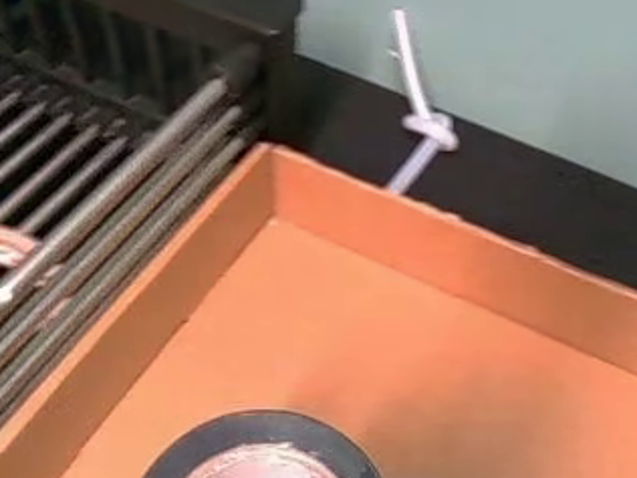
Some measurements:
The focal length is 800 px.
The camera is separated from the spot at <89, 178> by 34.5 cm.
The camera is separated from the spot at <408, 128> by 37.6 cm.
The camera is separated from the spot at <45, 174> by 34.6 cm.
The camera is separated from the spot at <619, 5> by 31.9 cm.
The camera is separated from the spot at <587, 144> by 37.0 cm.
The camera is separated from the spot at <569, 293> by 28.4 cm.
